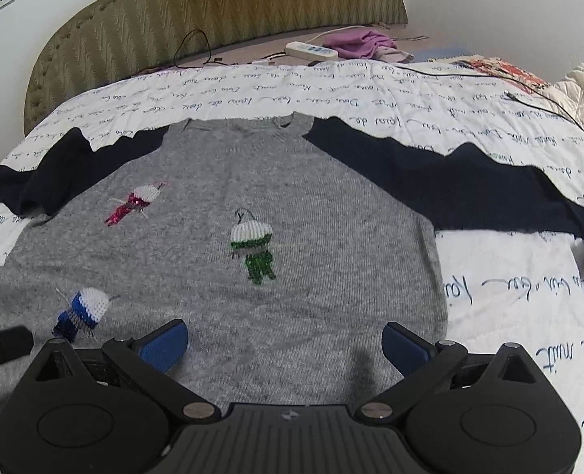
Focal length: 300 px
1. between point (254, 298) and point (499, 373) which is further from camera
point (254, 298)
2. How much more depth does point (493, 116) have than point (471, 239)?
156 mm
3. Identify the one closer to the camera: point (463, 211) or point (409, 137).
point (463, 211)
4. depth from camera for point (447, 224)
236 mm
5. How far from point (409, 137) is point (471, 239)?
177 mm
